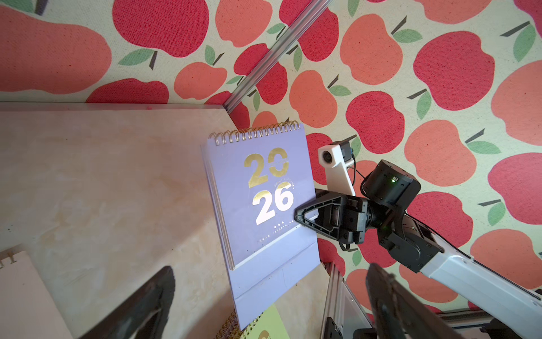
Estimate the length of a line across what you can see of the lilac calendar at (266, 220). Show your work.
True size: about 20.0 cm
Opposite edges: (251, 129), (279, 296)
Size in pixels = sqrt((279 - 251)^2 + (296 - 129)^2) = 169 px
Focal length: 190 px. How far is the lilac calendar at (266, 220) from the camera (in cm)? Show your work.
Distance from the camera = focal length * true size / size in pixels = 190 * 20.0 / 169 = 22.5 cm
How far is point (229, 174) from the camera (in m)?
0.199
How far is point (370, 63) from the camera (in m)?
0.558
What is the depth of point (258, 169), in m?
0.220
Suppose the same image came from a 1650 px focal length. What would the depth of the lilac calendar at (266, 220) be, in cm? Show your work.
Distance from the camera = focal length * true size / size in pixels = 1650 * 20.0 / 169 = 195.3 cm
